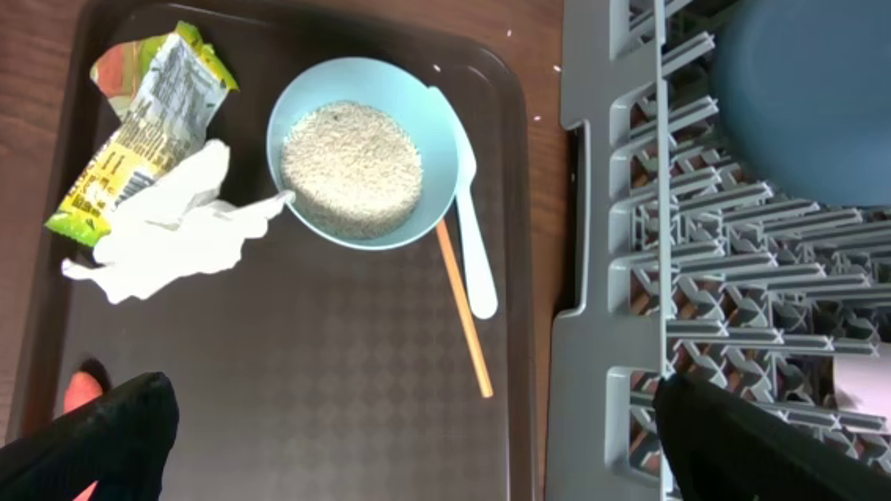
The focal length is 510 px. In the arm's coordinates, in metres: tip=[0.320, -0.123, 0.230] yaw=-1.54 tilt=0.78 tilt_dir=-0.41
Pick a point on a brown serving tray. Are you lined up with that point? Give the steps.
Brown serving tray: pixel (307, 391)
Going straight down, the gripper lands at: (266, 356)
Error right in the image ≈ 0.025 m
Error up in the image ≈ -0.021 m
Image right, in the arm's axes = (cos(yaw), sin(yaw)) = (cos(-1.54), sin(-1.54)) = (0.031, -1.000)
Image up, in the arm's axes = (-sin(yaw), cos(yaw)) = (1.000, 0.031)
Move = error right * image right + error up * image up = 0.025 * (0.031, -1.000) + (-0.021) * (1.000, 0.031) = (-0.020, -0.026) m
Target = tip + move = (0.320, -0.123) + (-0.020, -0.026) = (0.300, -0.149) m
Distance to move = sqrt((-0.020)^2 + (-0.026)^2) = 0.033 m
Lined up (within 0.02 m)? 0.033 >= 0.02, so no
